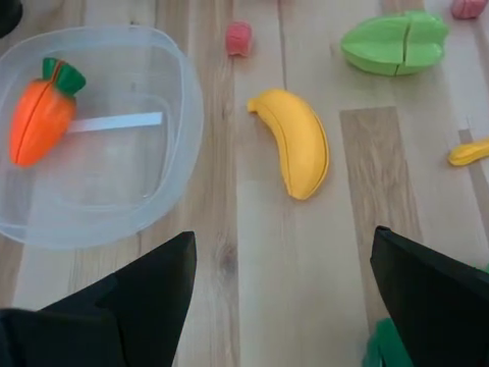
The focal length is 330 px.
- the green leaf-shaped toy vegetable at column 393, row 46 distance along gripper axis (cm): 17.7
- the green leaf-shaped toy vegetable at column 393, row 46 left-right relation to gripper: right
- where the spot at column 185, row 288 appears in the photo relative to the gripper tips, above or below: below
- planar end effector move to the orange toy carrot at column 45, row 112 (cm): left: 17.3, up: 2.2
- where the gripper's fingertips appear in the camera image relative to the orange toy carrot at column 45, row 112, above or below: below
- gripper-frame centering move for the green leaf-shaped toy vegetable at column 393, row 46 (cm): right: 9.9, up: 7.1
